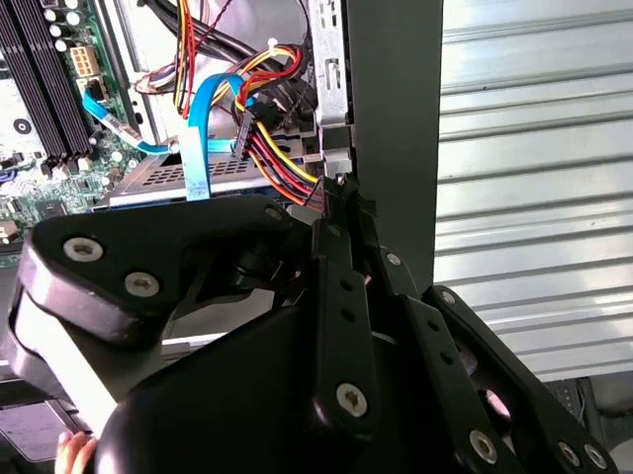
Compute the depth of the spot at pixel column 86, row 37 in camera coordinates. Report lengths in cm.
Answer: 27.6 centimeters
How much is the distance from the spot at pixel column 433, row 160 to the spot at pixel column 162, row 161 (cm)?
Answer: 17.4 centimeters
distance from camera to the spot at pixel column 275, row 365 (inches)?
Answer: 2.8 inches
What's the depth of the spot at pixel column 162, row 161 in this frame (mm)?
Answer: 255 millimeters
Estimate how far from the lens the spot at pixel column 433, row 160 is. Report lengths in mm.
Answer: 171 millimeters
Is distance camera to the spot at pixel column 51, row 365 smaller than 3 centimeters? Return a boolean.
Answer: false
